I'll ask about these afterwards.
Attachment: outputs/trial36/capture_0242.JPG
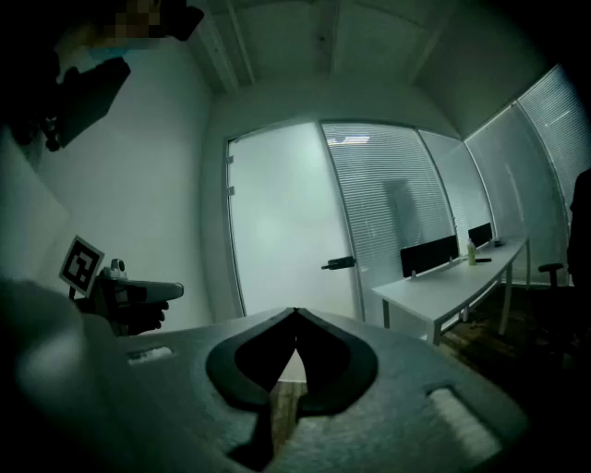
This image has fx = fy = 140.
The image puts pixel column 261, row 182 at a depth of 43.0 inches.
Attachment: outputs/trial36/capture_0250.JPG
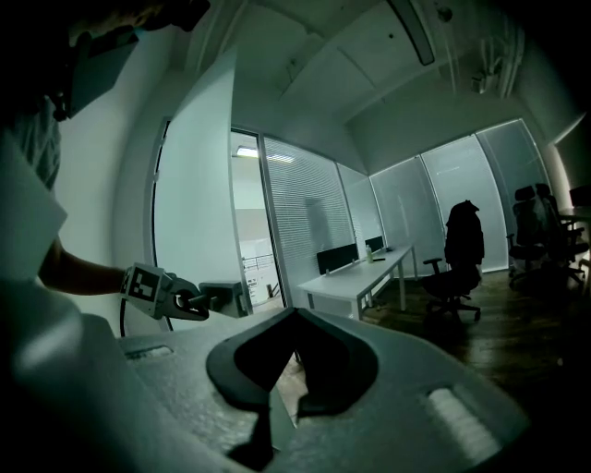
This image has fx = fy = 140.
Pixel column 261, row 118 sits 51.1 inches from the camera.
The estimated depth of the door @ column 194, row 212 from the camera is 32.8 inches.
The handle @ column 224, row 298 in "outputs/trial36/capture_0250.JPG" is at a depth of 11.0 inches.
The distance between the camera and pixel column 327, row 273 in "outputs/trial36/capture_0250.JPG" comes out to 55.9 inches.
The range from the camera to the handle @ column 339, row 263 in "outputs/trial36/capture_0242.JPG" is 34.2 inches.
